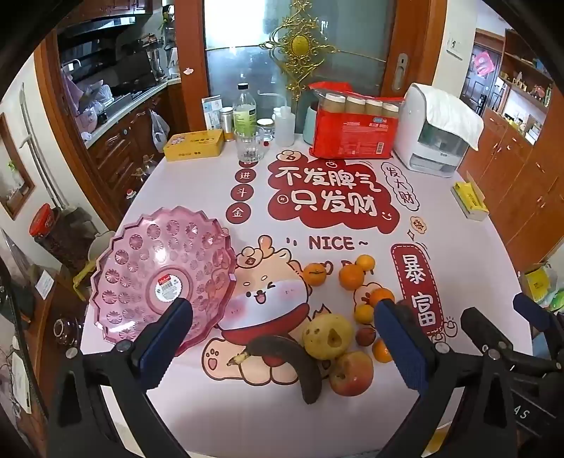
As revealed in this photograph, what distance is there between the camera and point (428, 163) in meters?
0.580

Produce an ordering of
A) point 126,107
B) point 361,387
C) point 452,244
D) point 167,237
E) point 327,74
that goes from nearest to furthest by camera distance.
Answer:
point 361,387 → point 167,237 → point 452,244 → point 327,74 → point 126,107

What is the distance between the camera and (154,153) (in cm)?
156.6

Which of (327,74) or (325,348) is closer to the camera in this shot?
(325,348)

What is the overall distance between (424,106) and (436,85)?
257mm

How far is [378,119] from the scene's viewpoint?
1.694 feet

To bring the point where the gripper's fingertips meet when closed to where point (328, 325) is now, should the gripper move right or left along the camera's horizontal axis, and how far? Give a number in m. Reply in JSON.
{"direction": "right", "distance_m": 0.065}

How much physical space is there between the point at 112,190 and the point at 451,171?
1804 mm

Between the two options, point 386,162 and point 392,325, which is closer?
point 392,325

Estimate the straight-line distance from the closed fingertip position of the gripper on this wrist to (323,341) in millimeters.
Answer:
174

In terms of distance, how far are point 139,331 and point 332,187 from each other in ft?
1.718

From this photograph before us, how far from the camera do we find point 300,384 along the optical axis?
0.267 metres

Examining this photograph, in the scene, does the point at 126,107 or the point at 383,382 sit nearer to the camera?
the point at 383,382

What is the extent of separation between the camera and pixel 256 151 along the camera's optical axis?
573mm

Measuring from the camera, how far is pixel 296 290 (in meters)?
0.362

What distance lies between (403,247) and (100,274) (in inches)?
24.17

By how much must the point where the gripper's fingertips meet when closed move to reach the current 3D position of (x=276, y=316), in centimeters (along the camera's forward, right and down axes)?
(20.3, -0.6, 9.0)

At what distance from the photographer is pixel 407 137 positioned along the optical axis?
55.5cm

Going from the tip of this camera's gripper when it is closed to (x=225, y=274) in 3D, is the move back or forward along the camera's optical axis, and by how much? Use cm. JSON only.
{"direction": "forward", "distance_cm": 17.8}

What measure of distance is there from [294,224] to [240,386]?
0.323 m

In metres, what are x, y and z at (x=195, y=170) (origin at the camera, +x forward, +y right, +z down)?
(0.562, -0.242, -0.194)

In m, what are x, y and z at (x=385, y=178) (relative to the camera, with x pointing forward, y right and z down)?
(0.575, 0.313, -0.181)

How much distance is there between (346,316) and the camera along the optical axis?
1.100ft

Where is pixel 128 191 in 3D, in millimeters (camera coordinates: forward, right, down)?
(1241, -1080, -341)

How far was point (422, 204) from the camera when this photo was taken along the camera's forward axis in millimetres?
516

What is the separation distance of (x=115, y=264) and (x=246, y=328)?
27.5cm

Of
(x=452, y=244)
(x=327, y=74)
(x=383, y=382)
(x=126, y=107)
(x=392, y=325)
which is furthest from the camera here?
(x=126, y=107)
